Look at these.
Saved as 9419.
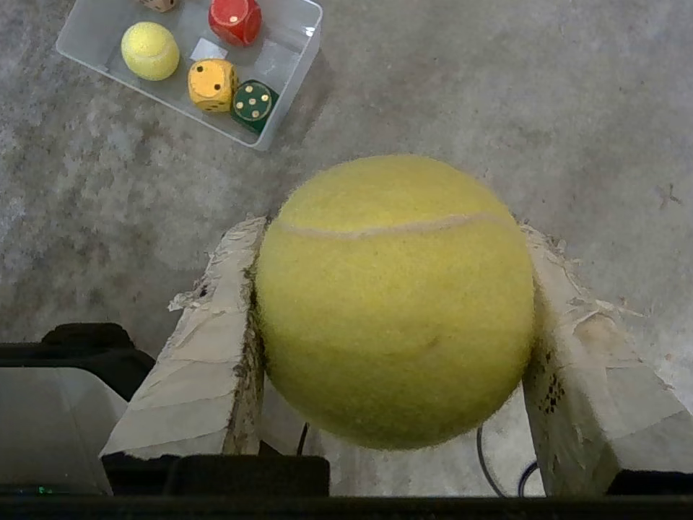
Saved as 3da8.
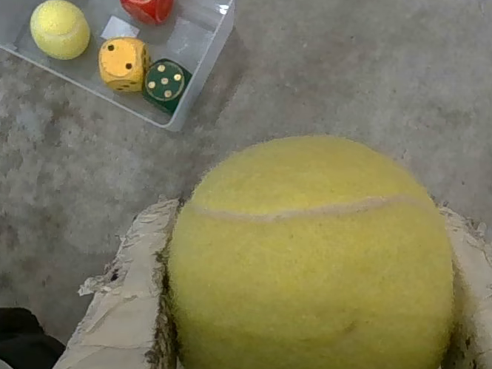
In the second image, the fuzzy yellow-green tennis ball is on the left.
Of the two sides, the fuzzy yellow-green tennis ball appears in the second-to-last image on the left.
